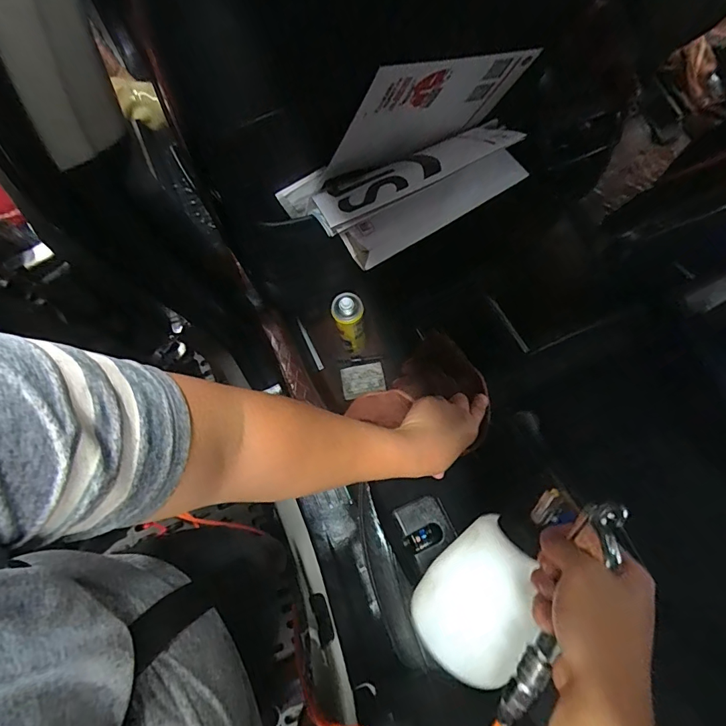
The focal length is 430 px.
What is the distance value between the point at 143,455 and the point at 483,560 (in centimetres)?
32.9

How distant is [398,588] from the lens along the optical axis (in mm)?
639

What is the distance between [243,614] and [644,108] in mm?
1449

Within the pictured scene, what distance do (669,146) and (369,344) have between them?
987mm

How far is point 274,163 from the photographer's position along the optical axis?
0.509 metres

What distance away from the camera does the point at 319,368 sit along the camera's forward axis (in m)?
1.070

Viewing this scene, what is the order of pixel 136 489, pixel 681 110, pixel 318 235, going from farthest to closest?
pixel 681 110 > pixel 318 235 > pixel 136 489

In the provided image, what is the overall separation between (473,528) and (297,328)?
67.7cm

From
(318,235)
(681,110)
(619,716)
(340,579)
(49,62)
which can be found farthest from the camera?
(681,110)

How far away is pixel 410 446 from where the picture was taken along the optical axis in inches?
17.65

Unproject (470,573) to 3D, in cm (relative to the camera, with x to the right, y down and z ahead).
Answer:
(10.4, 20.4, 42.1)

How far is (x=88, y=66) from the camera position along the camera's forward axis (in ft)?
1.097

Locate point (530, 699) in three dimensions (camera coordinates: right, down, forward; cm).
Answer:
(12.6, 25.3, 32.6)

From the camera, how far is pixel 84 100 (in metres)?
0.397

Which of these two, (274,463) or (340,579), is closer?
(274,463)

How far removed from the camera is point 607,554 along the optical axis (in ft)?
1.054

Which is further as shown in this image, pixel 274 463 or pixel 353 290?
pixel 353 290

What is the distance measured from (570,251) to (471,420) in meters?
0.699

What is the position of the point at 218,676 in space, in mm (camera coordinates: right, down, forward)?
(-111, 240, 333)

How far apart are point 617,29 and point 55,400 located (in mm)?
914

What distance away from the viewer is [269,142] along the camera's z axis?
18.36 inches

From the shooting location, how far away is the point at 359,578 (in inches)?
30.34

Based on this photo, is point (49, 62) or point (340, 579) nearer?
point (49, 62)
